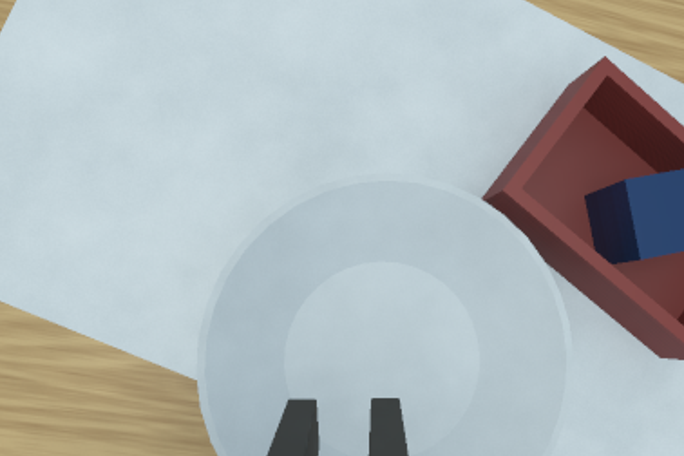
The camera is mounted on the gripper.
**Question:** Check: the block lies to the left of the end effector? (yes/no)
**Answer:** no

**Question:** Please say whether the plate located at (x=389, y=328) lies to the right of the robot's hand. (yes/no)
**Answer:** yes

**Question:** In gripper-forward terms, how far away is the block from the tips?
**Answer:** roughly 0.129 m

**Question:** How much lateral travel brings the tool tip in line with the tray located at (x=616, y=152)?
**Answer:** right: 0.112 m

